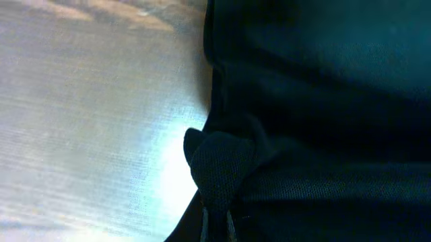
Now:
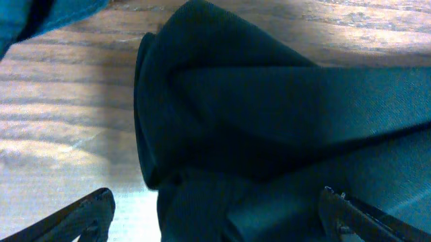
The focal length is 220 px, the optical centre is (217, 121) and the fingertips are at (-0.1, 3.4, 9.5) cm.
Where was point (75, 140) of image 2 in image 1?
[151, 7]
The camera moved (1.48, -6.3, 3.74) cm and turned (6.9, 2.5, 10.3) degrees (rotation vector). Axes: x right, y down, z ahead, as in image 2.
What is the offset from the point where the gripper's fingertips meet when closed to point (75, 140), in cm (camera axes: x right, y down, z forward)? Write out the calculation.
In image 1: (151, 7)
Lens distortion: small
Without the rotation = (151, 7) rotated by (-6.9, -2.5, -10.3) degrees = (128, 51)
Disparity in y = 51 - 140 = -89 px
Pixels from centre = 51 - 121 = -70 px
Depth = (focal length * move down - pixels from centre * move ahead) / disparity = (220 * (-6.3) - (-70) * 3.74) / (-89) = (-1386 - (-261.8)) / (-89) = -1124.2 / (-89) = 12.6 cm
Right of the camera = (x - centre x) * depth / focal length = (75 - 217) * 12.6 / 220 = -8.1 cm
Down from the camera = (y - centre y) * depth / focal length = (140 - 121) * 12.6 / 220 = 1.1 cm
Offset = (right, down, depth) - fingertips = (-8.1, 1.1, 12.6) - (-0.1, 3.4, 9.5) = (-8.0, -2.3, 3.1) cm
If I closed now, would that point be between the fingertips? no
